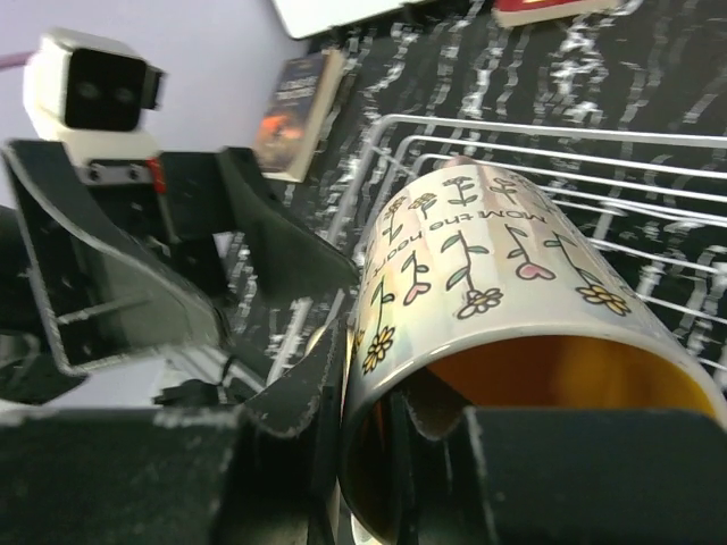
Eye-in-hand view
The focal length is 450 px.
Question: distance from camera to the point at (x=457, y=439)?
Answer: roughly 4 cm

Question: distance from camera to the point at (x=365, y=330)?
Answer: roughly 11 cm

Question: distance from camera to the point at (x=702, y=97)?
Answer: roughly 37 cm

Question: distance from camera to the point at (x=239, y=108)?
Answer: roughly 77 cm

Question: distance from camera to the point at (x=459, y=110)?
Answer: roughly 53 cm

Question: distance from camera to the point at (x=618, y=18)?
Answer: roughly 43 cm

